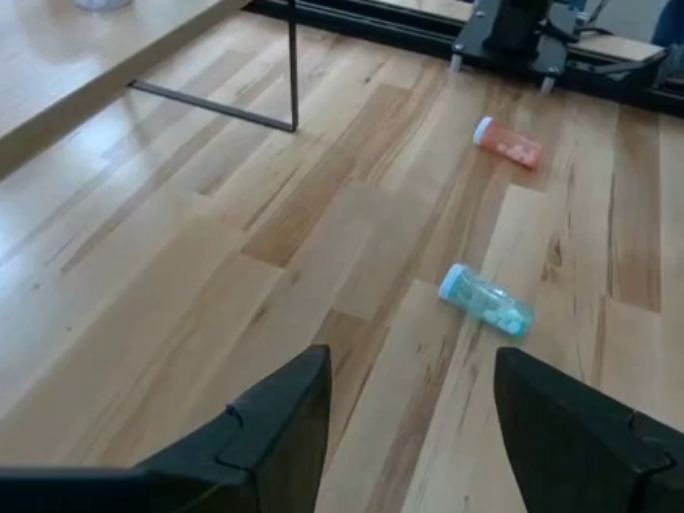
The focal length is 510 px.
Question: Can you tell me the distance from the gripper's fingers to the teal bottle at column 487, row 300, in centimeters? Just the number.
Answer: 23.6

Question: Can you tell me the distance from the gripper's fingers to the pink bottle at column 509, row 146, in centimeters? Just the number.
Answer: 40.3

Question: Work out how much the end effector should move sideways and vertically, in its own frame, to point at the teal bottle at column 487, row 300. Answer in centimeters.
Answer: right by 6.3, down by 7.0

